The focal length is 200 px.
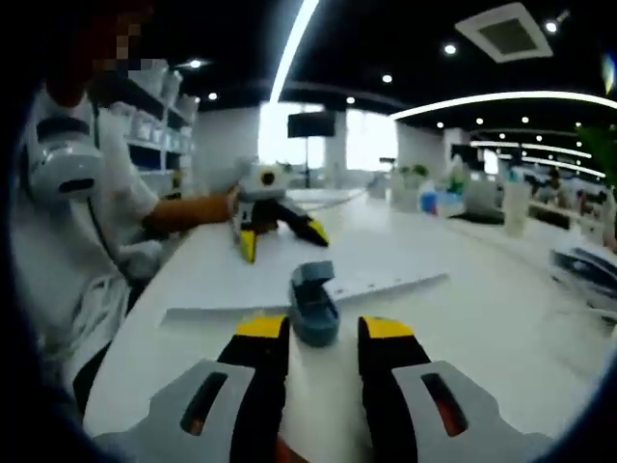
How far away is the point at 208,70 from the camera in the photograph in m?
2.55

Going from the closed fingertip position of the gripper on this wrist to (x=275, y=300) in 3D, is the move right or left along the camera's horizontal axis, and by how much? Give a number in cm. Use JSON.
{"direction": "left", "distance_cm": 5.1}

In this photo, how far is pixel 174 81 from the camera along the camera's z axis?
1.64 metres

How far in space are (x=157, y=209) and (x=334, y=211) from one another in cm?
47.3

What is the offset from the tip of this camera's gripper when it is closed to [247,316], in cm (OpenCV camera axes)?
(-6.9, 1.8, 1.6)

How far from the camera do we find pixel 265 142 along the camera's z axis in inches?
166.19

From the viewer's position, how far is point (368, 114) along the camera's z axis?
180.67 inches

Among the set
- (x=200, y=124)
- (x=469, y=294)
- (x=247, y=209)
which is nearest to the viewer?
(x=469, y=294)

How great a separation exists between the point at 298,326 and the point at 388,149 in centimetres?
547.6

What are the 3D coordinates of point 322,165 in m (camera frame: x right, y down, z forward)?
(0.056, -1.366, 4.605)

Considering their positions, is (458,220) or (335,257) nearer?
(335,257)

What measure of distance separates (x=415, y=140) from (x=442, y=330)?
5870 mm

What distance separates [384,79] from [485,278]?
12.966 ft

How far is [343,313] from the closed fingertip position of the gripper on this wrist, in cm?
3.1

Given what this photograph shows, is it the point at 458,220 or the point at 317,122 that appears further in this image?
the point at 317,122

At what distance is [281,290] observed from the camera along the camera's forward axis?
186mm

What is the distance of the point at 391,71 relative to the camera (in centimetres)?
280.1

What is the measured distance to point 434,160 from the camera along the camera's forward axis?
4985 millimetres

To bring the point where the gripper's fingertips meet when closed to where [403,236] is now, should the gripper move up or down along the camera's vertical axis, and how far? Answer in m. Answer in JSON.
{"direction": "up", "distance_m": 0.033}

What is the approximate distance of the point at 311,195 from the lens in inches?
34.84

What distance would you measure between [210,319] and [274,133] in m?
4.71

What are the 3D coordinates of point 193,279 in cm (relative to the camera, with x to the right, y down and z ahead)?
(-14.1, 6.1, 19.0)

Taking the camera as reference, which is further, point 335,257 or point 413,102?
point 413,102

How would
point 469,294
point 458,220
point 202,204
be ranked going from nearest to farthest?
point 469,294 → point 202,204 → point 458,220

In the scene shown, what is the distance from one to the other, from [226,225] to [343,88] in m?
4.35

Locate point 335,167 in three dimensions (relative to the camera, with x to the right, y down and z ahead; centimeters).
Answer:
(34.9, -133.7, 466.3)

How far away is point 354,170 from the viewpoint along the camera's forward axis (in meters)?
4.75
